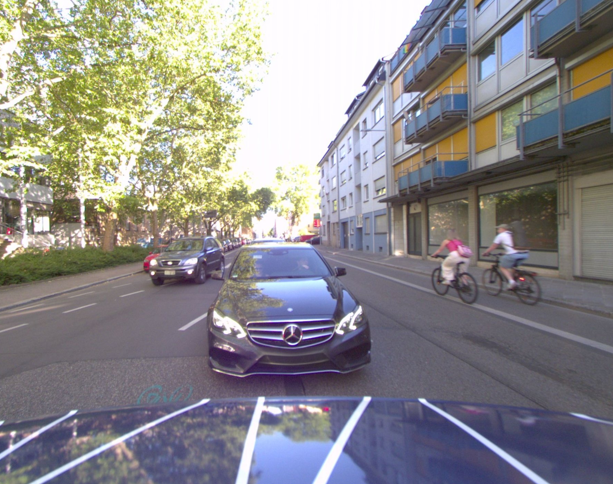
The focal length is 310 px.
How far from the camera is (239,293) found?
14.8 ft

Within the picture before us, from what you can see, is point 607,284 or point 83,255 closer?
point 607,284

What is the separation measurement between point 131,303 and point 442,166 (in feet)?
42.3

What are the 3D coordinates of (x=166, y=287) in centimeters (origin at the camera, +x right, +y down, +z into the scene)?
(-512, 166, 1068)

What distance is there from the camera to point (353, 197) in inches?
1236

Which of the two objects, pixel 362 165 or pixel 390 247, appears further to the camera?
pixel 362 165

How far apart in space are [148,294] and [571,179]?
12.9m

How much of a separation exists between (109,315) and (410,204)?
57.0 ft

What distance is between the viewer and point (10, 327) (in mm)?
5836

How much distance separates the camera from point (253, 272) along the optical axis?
5.14 metres

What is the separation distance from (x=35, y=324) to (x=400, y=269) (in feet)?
45.9

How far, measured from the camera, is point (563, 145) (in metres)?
8.50

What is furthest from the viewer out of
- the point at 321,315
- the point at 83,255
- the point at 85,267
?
the point at 83,255

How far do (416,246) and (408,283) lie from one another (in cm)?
819

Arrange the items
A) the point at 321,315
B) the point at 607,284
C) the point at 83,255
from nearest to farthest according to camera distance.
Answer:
the point at 321,315 → the point at 607,284 → the point at 83,255

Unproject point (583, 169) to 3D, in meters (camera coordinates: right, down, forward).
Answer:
(7.42, -1.97, 9.79)

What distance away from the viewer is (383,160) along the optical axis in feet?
77.0

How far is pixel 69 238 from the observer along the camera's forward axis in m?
36.6

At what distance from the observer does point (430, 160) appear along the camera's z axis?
17401 millimetres

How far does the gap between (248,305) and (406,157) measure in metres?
19.0

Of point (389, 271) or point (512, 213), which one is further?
point (512, 213)

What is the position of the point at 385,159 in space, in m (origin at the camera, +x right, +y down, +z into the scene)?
(5.33, -5.80, 23.08)

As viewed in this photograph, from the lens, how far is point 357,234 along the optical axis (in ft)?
102
